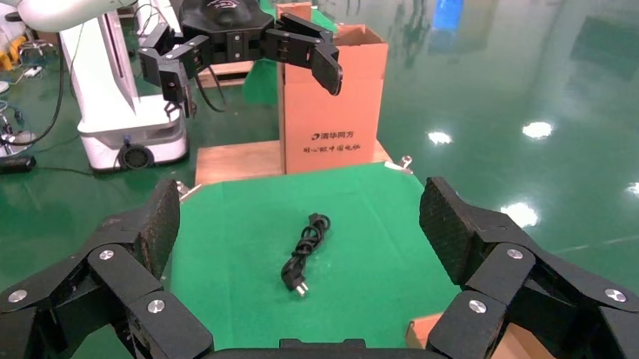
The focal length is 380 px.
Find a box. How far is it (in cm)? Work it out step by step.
Pixel: (328, 122)
Edges: (279, 101), (381, 96)
Apparent span = √((381 - 279)² + (101 - 96)²) = 102 px
True span ≈ 39.9 cm
Depth = focal length × true span / apparent span = 380 × 39.9 / 102 = 148.6 cm
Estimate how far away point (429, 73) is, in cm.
294.5
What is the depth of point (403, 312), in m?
0.627
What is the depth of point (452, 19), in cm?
403.2
